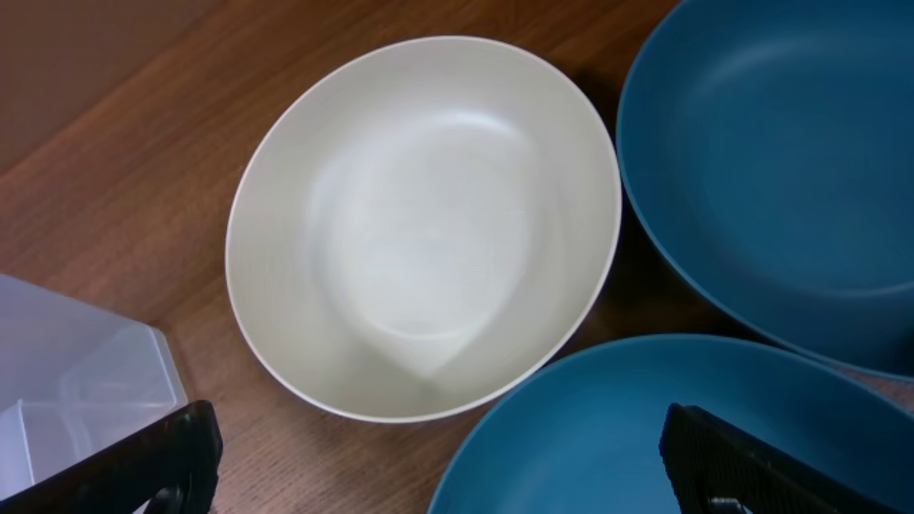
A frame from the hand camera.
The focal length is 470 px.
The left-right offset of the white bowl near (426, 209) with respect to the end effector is 17mm to the left.
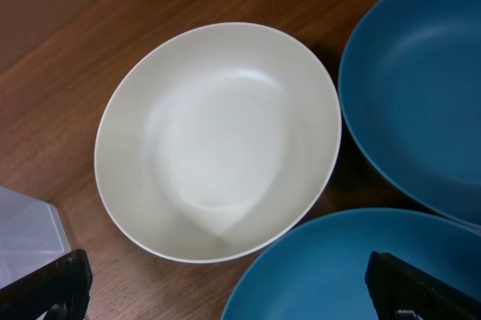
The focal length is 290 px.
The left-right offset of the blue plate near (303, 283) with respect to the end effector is 48mm to the right.
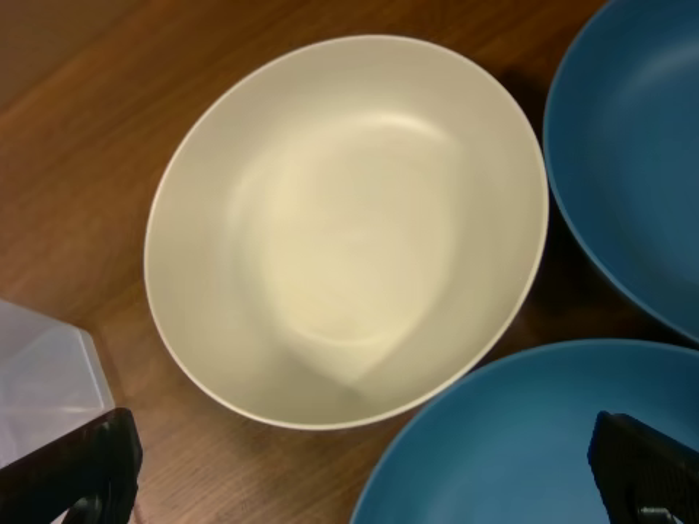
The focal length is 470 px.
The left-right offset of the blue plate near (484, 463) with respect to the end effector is 46mm to the right.
